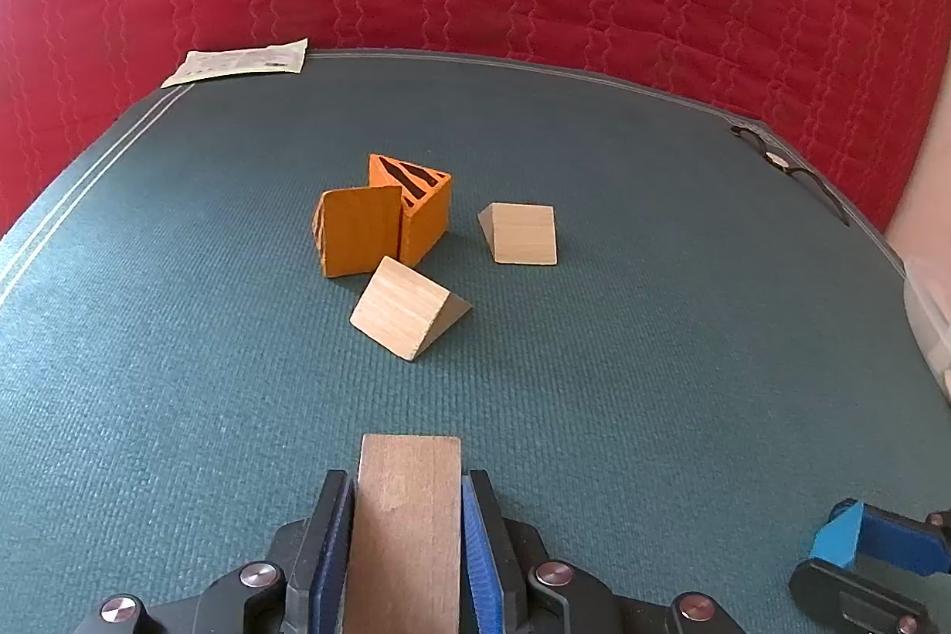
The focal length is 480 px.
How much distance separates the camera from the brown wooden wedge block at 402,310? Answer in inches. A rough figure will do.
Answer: I'd say 6 in.
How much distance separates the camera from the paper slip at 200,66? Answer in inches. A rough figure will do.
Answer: I'd say 16 in.
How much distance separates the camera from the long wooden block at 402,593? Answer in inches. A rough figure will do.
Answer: I'd say 4 in.
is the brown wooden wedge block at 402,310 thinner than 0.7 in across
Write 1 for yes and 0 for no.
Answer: 0
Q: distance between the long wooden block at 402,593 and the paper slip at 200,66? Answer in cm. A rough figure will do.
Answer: I get 52 cm.
